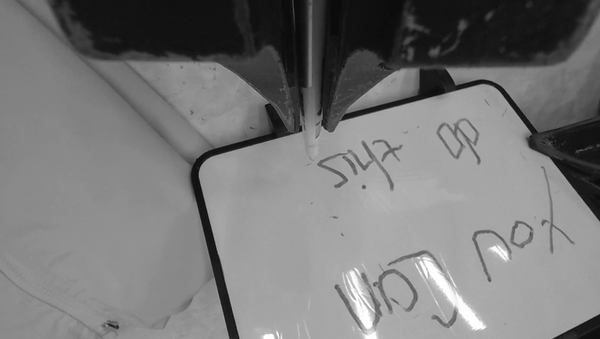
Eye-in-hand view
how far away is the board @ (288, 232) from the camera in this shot around 21.9 centimetres
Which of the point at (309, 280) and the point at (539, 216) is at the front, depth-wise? the point at (309, 280)
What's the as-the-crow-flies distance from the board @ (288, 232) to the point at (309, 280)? around 3.6 centimetres
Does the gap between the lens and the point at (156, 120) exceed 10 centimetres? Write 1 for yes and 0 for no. 1
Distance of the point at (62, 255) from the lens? around 24.4 centimetres
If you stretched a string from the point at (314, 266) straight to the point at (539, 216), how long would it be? around 18.8 centimetres
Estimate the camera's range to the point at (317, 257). around 21.3 centimetres
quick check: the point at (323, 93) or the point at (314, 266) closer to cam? the point at (323, 93)
